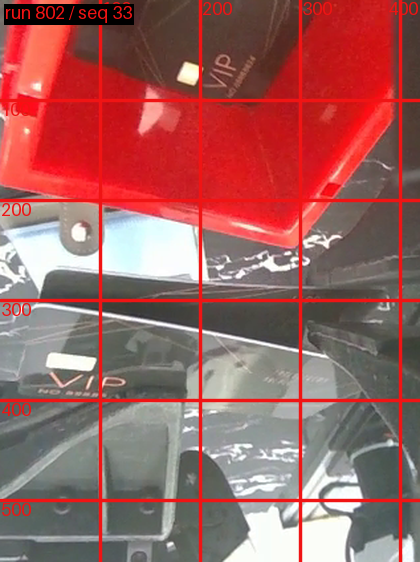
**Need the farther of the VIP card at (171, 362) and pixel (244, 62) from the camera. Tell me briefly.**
Probably pixel (244, 62).

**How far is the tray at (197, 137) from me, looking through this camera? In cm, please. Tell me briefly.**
About 24.5 cm.

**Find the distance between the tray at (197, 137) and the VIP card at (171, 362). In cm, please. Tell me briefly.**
Roughly 12.8 cm in a straight line.

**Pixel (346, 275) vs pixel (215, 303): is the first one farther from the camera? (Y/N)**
N

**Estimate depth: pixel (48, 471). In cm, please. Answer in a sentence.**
Pixel (48, 471) sits about 19.1 cm away.

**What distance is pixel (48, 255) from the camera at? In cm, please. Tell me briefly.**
Somewhere near 33.2 cm.

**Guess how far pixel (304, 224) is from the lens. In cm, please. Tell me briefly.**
Somewhere near 23.0 cm.

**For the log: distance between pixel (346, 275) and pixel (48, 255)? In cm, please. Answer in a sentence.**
They're about 25.1 cm apart.

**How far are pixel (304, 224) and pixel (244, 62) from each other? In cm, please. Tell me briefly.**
Straight line: 7.8 cm.

